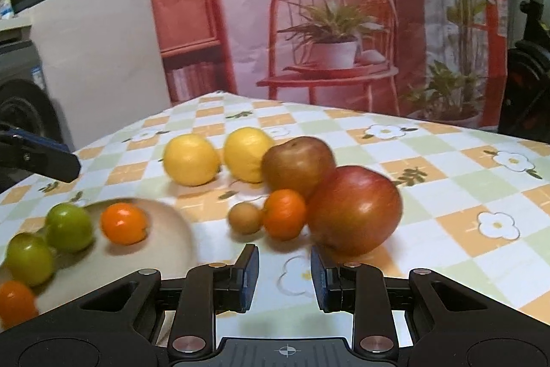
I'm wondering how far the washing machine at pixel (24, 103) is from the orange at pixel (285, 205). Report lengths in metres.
approx 1.248 metres

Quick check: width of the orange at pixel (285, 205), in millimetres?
About 31 millimetres across.

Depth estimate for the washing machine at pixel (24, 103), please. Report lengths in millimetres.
The depth is 906 millimetres.

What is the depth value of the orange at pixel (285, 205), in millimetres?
About 231 millimetres.

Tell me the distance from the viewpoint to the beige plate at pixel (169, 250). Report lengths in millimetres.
Approximately 235 millimetres.

